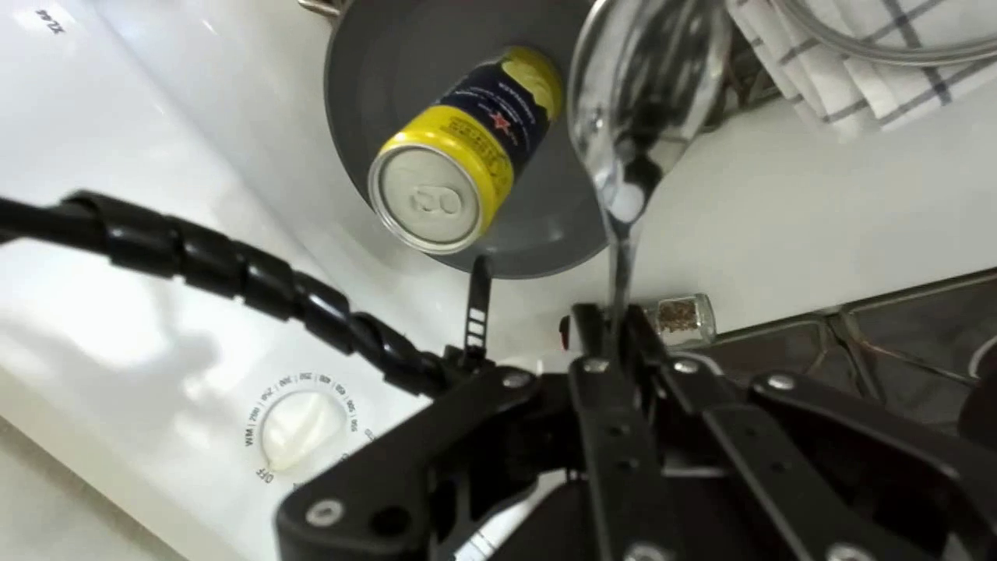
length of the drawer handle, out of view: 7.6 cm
Q1. how wide would u say the yellow can seen at x=475, y=148 is
A1. It measures about 55 millimeters.

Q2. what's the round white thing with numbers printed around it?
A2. a control knob

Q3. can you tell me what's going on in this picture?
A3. a black robot gripper is holding a shiny spoon-like utensil over a white stove area, with a yellow and navy can lying in a dark grey pan, a checked cloth and a small glass jar nearby.

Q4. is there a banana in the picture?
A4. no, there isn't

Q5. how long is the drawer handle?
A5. the drawer handle is 7.6 cm long.

Q6. the depth at the pan seen at x=568, y=206?
A6. It's 378 millimeters away.

